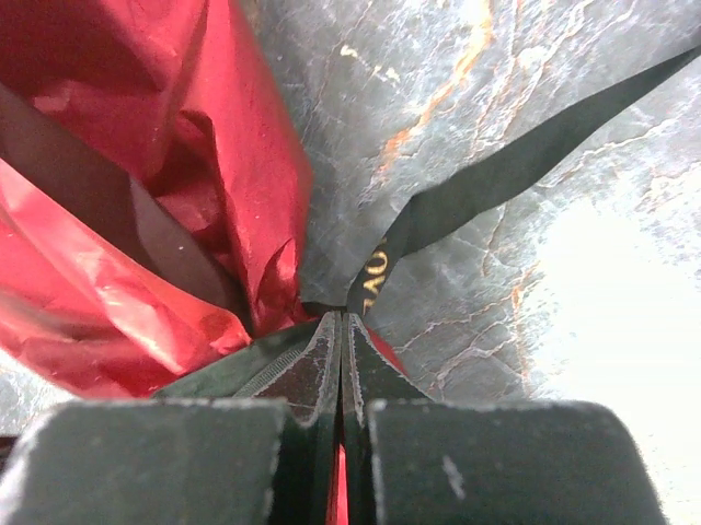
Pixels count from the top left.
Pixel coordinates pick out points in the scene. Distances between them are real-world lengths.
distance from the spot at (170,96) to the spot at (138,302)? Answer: 8.3 cm.
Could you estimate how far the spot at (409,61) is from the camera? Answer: 18.9 cm.
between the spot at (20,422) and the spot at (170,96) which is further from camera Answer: The spot at (20,422).
